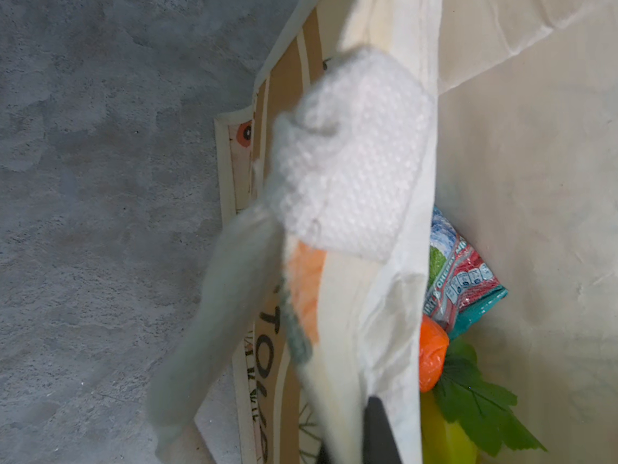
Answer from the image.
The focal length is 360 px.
Q: What's the depth to pixel column 581, row 138?
A: 7.2 in
Q: What is the distance between the camera and pixel column 73, row 443?
A: 10.7 in
Q: Estimate how far pixel column 581, row 138 lies from pixel column 94, row 283 in the physical scene.
A: 13.0 in
Q: depth of pixel column 176, row 217
A: 12.2 in
Q: What's the distance from my viewpoint to pixel column 101, row 115?
A: 11.8 in
Q: So how far is pixel column 396, row 51 from pixel column 101, row 115?
A: 11.6 in
Q: What distance separates pixel column 567, row 348 from the camera?
A: 9.2 in
